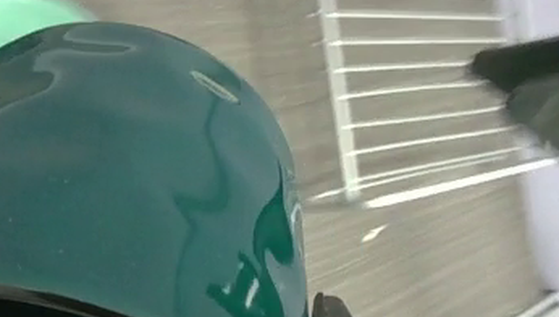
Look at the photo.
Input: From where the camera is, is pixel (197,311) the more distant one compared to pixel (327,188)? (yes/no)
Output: no
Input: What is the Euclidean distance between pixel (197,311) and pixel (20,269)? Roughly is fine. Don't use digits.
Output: two centimetres
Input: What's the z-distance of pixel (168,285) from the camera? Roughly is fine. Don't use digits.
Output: nine centimetres
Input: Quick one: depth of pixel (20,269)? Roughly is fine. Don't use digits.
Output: eight centimetres
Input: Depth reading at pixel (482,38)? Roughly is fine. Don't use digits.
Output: eighty-two centimetres
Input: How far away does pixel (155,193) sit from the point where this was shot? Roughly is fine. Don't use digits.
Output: ten centimetres
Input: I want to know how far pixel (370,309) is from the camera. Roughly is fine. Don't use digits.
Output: sixty-six centimetres
